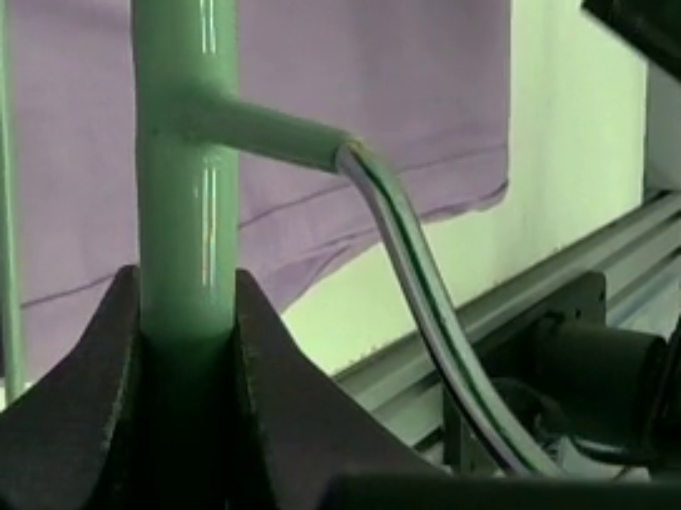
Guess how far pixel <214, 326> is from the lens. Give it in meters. 0.113 meters
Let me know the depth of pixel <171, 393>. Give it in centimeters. 11.3 centimeters
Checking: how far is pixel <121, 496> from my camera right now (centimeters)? 8.9 centimeters
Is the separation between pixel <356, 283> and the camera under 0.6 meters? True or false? true
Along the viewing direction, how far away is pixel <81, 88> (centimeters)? 23.4 centimeters
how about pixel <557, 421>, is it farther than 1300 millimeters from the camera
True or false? false
